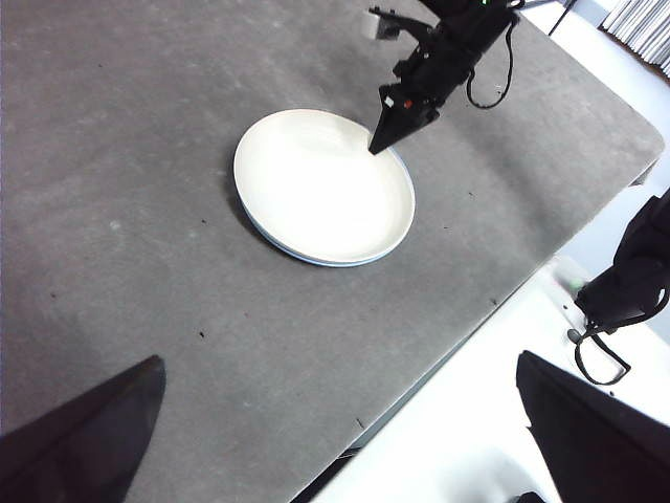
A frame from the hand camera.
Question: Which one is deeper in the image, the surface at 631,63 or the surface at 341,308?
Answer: The surface at 631,63

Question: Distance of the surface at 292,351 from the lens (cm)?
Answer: Roughly 43.4cm

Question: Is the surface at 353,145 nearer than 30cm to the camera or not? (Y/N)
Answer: N

